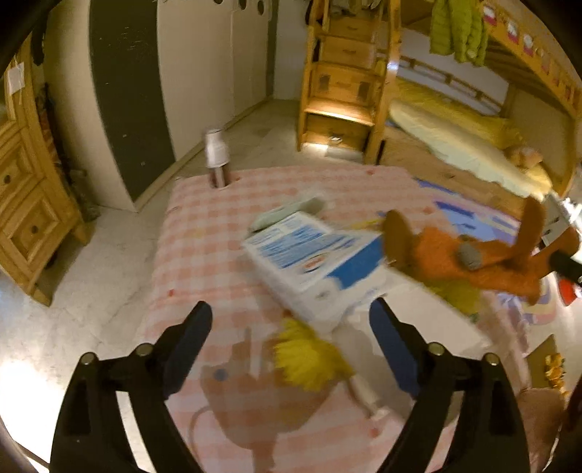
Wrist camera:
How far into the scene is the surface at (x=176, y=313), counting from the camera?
About 19.7 cm.
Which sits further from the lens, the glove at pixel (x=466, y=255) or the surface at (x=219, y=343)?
The surface at (x=219, y=343) is further.
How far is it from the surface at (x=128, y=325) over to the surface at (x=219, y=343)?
It's about 63.0 cm.
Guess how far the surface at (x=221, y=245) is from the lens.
The surface at (x=221, y=245) sits about 25.5 cm away.
